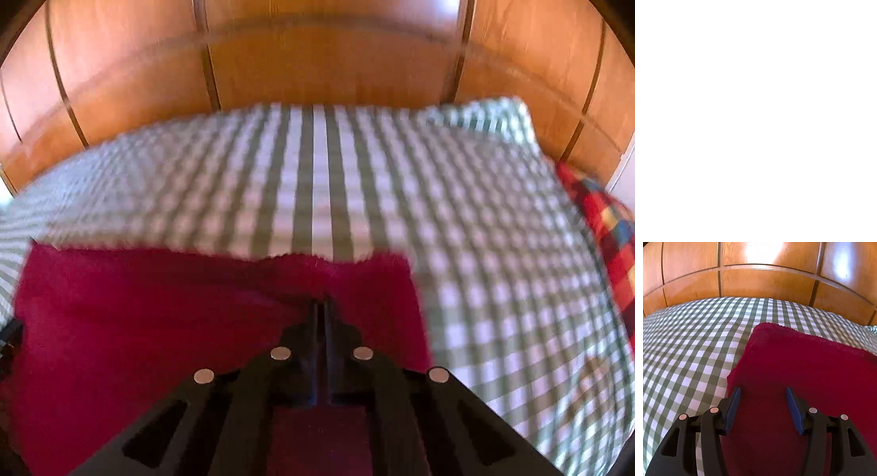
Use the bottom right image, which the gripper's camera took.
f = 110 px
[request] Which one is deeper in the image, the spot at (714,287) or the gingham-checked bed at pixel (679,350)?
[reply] the spot at (714,287)
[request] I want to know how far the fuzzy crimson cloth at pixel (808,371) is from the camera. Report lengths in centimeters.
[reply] 14.7 cm
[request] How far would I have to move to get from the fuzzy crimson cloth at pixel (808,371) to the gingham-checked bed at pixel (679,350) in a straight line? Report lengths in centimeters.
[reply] 24.4 cm
